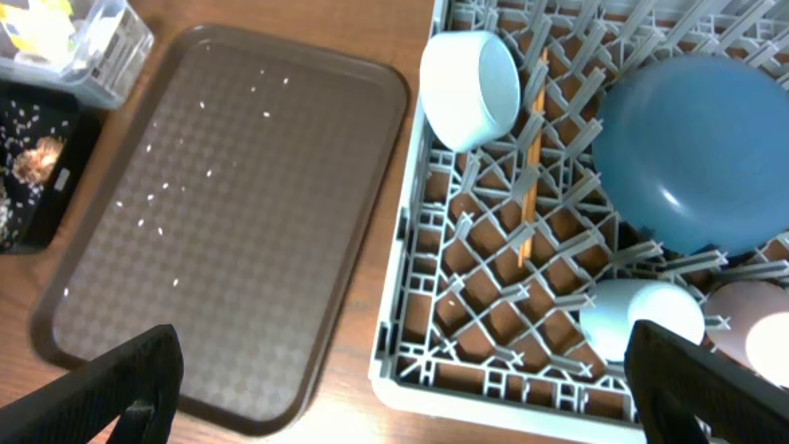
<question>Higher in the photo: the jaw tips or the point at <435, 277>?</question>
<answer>the point at <435, 277></answer>
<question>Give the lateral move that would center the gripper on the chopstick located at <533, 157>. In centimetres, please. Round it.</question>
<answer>13 centimetres right</answer>
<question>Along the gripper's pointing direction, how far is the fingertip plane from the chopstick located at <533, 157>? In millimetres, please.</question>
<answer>358 millimetres</answer>
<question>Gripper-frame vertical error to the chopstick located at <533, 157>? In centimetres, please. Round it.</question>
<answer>8 centimetres down</answer>
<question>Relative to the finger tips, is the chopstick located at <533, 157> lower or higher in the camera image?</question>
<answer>higher</answer>
